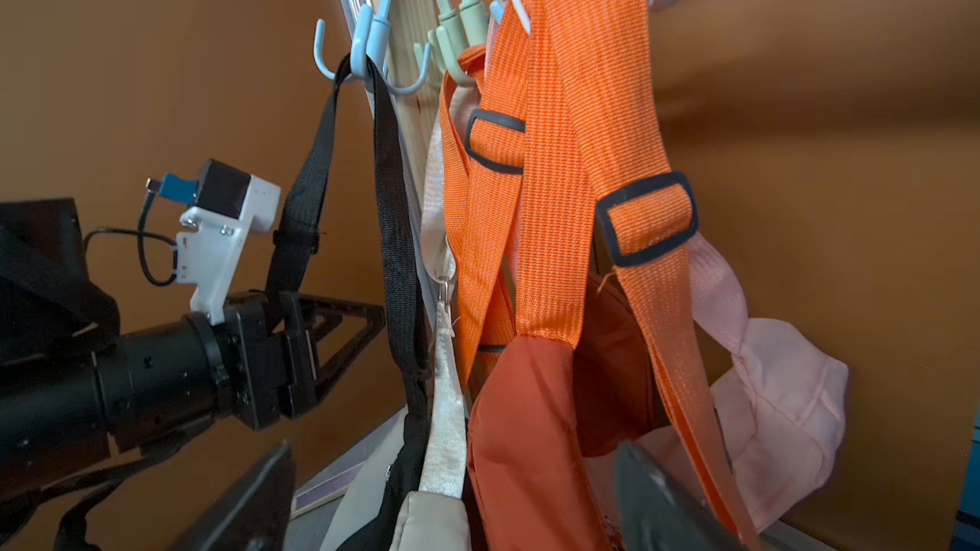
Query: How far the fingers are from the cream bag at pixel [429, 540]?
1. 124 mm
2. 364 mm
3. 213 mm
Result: 3. 213 mm
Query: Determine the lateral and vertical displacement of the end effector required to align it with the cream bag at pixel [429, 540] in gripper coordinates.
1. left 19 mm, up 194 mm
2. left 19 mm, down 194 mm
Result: 2. left 19 mm, down 194 mm
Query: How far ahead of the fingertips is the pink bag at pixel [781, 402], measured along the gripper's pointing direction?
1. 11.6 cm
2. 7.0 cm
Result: 1. 11.6 cm
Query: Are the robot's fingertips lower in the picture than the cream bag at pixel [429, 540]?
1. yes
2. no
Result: 2. no
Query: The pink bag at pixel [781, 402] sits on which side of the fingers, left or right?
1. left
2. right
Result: 2. right
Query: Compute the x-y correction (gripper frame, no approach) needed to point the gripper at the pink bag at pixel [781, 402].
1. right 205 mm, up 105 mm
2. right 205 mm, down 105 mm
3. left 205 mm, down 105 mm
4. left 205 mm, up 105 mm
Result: 2. right 205 mm, down 105 mm
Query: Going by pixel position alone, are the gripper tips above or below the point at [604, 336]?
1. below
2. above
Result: 1. below
